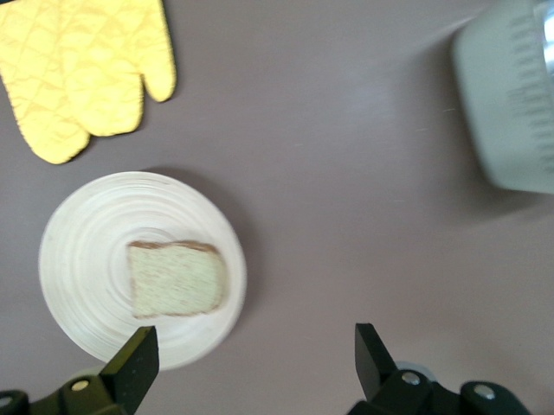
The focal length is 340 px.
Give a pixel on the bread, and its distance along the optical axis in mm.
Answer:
(177, 278), 491 mm

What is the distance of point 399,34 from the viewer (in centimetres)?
46.8

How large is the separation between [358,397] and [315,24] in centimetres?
57.9

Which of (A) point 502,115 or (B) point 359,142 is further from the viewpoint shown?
(B) point 359,142

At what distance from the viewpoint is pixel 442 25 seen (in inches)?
18.26

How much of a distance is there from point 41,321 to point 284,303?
0.397 m

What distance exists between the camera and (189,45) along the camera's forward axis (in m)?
0.477

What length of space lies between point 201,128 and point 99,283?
0.286 meters

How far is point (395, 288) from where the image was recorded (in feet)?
1.700

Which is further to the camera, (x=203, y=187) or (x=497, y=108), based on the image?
(x=203, y=187)

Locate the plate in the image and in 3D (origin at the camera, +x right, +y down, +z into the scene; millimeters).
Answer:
(87,259), at (-292, 78, 507)

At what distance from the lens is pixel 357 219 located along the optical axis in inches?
19.91

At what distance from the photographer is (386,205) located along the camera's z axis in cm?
50.1

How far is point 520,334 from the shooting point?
0.522 metres

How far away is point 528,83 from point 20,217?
70.1 centimetres

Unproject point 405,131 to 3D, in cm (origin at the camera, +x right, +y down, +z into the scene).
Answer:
(18.4, -11.2, 48.6)

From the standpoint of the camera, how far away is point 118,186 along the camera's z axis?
0.472 metres

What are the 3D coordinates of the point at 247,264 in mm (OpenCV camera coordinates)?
(-50, 87, 522)

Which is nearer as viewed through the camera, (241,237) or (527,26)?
(527,26)

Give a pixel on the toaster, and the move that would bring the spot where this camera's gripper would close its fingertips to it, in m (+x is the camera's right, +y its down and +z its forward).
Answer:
(511, 104), offset (0.283, -0.183, 0.226)
